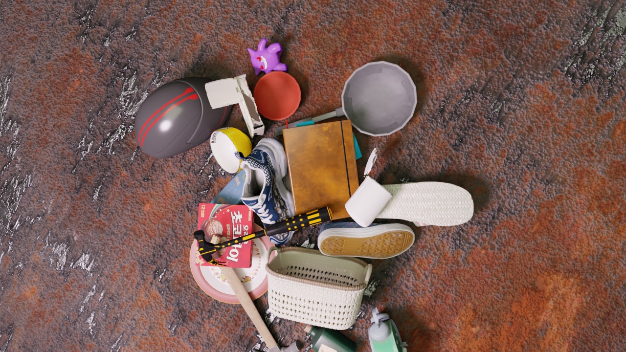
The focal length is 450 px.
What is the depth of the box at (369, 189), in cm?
103.7
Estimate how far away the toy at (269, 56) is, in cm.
112.1
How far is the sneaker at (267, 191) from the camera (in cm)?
106.5
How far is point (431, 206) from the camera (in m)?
1.047
